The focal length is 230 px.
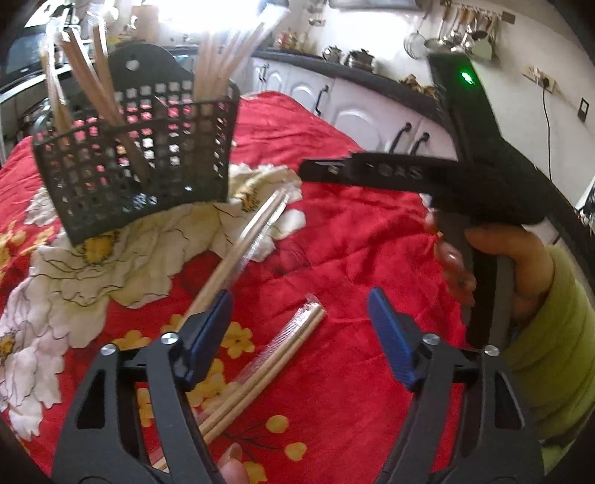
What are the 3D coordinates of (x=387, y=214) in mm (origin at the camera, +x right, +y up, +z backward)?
(114, 29, -274)

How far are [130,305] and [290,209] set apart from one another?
0.576 ft

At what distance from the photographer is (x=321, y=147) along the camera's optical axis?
37.1 cm

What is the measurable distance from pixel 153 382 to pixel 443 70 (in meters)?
0.195

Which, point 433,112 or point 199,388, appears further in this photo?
point 433,112

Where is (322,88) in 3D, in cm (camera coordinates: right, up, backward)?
(9.6, 55.3, -72.0)

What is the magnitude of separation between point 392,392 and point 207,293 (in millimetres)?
148

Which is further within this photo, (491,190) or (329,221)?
(329,221)

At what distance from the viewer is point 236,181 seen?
0.247 m

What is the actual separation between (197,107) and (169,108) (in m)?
0.023

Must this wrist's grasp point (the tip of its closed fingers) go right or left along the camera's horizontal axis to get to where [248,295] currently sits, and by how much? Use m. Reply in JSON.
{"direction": "left", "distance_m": 0.035}

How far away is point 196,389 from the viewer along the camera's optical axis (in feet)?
0.340

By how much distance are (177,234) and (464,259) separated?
0.708ft

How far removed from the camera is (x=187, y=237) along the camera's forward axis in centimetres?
17.5

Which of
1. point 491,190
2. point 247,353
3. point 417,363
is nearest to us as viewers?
point 417,363

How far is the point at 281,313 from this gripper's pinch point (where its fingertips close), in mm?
33

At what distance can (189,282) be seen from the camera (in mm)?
153

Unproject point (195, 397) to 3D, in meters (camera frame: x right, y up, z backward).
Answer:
(-0.059, -0.093, -0.100)

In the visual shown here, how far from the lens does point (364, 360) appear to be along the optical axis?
0.463 feet

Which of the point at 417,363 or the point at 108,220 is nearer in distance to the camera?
the point at 417,363

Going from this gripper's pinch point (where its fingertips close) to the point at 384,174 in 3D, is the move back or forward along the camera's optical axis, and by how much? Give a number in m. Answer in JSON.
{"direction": "back", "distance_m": 0.023}

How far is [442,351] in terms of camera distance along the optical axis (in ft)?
0.198

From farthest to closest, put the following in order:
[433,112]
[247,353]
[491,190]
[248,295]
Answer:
[433,112]
[248,295]
[247,353]
[491,190]

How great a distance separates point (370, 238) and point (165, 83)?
0.876 ft

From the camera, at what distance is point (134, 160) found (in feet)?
0.455

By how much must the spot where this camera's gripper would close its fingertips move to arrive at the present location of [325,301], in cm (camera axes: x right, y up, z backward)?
(2.2, -1.4, -4.2)

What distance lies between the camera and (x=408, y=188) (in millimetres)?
104
